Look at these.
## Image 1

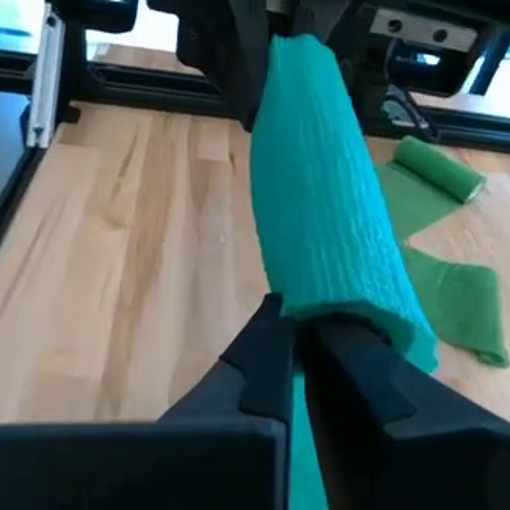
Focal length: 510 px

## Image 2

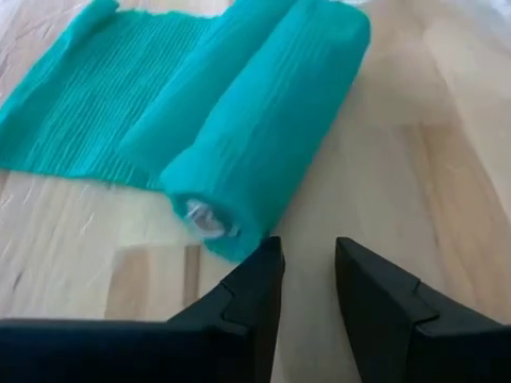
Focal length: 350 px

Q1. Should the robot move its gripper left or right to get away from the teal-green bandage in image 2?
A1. Right.

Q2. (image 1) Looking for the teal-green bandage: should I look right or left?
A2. Right.

